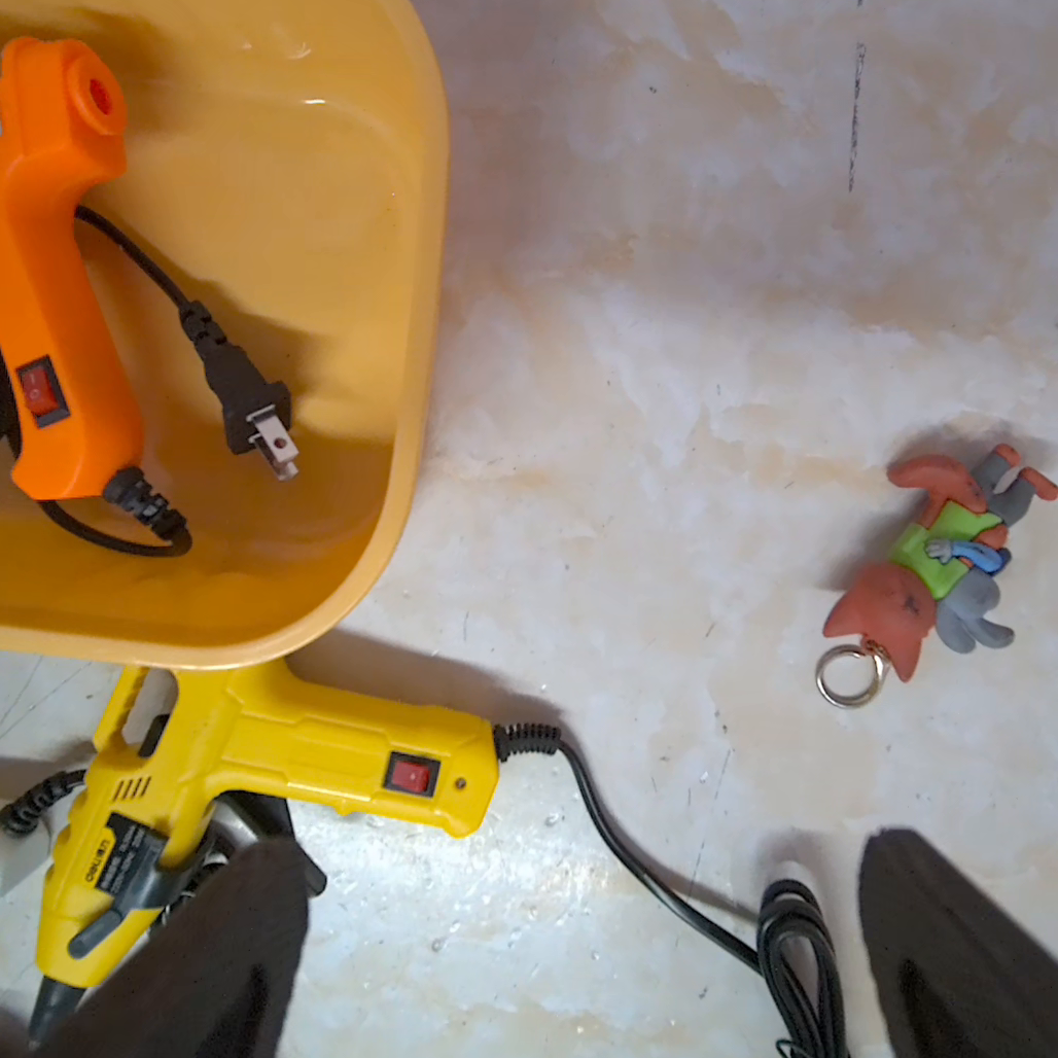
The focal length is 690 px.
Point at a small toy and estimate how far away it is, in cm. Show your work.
Position in the image: (935, 587)
Opposite edges: (899, 679), (997, 445)
Size in pixels = √((997 − 899)² + (679 − 445)²) = 254 px
Actual size ≈ 7.9 cm
Depth = focal length × actual size ÷ size in pixels = 690 × 7.9 ÷ 254 = 21.5 cm
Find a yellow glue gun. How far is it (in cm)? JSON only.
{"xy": [262, 732], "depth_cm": 20.4}
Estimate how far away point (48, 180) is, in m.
0.181
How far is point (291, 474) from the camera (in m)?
0.219
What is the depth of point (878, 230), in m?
0.229
